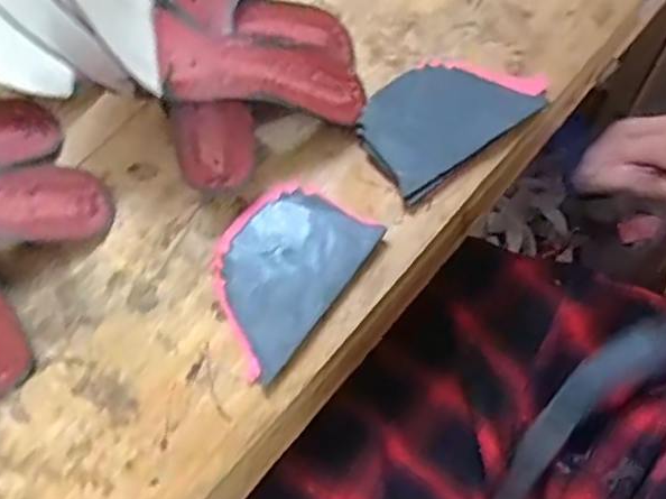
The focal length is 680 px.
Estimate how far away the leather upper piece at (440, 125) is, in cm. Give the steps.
Edges: (401, 197), (542, 93)
Real size ≈ 12.8 cm
Size in the image = √((542 − 401)² + (197 − 93)²) = 175 px
Distance from the camera = focal length × real size / size in the image = 680 × 12.8 / 175 = 49.7 cm
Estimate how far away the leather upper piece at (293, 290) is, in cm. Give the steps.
Edges: (373, 223), (251, 380)
Real size ≈ 13.6 cm
Size in the image = √((373 − 251)² + (380 − 223)²) = 199 px
Distance from the camera = focal length × real size / size in the image = 680 × 13.6 / 199 = 46.5 cm
